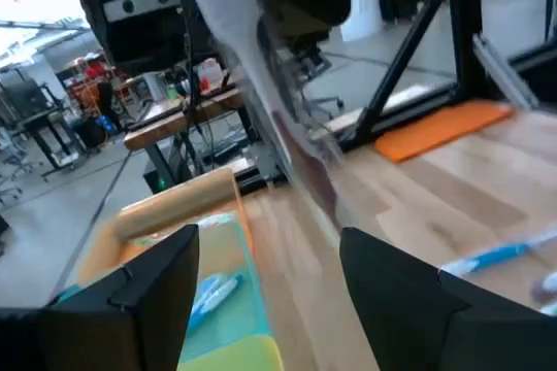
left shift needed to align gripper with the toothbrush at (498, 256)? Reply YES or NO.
NO
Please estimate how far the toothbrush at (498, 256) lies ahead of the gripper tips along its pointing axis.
186 mm
